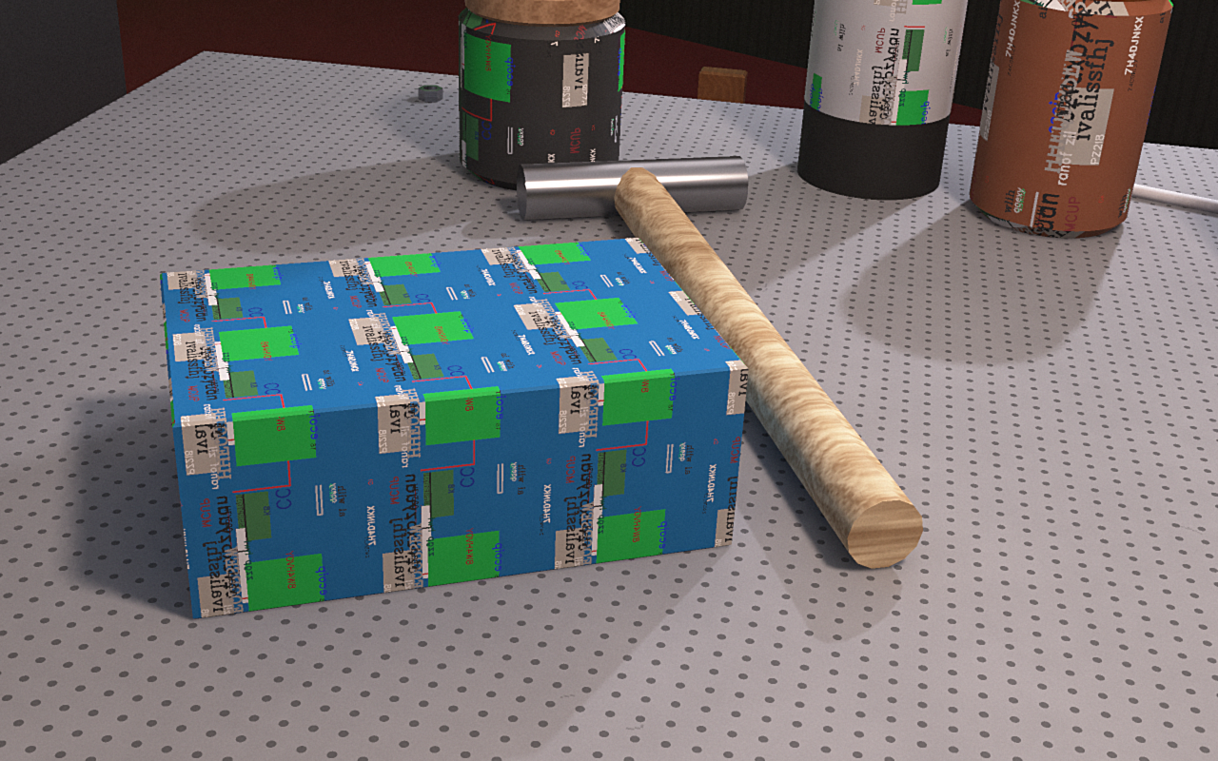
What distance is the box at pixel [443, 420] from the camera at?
413 mm.
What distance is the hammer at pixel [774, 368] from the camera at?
523 mm.
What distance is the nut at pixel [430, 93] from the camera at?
873 mm.
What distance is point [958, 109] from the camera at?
3420 mm.
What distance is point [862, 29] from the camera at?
720 mm.
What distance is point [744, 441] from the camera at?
525 mm.
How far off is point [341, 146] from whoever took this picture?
797 mm.
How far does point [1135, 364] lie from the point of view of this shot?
595 mm.
